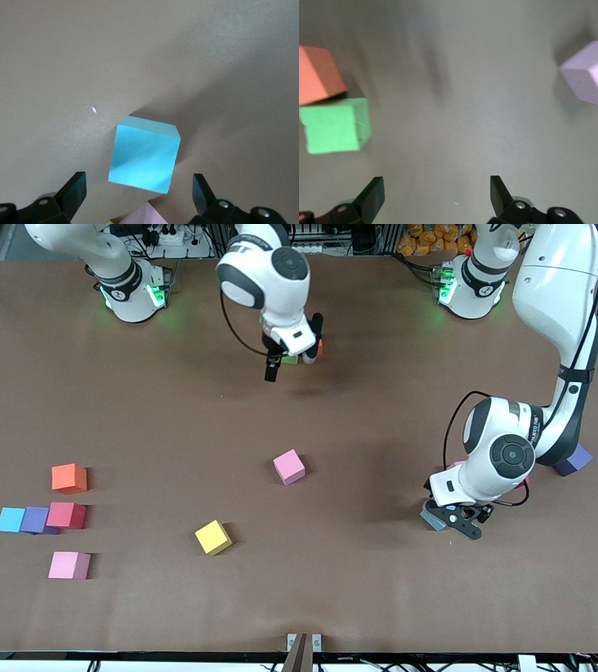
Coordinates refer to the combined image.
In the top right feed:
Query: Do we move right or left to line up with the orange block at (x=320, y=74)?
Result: Left, as far as I can tell.
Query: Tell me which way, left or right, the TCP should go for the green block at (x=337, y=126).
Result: Left, judging by the image.
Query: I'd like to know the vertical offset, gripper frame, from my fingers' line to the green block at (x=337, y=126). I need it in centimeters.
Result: 3.7 cm up in the wrist view.
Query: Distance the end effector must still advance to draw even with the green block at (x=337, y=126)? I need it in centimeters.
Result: 5.7 cm.
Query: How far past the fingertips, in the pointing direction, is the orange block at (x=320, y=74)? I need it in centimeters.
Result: 5.4 cm along the approach axis.
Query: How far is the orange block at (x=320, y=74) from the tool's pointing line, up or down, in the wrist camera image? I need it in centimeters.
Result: Nudge it 9.8 cm up.
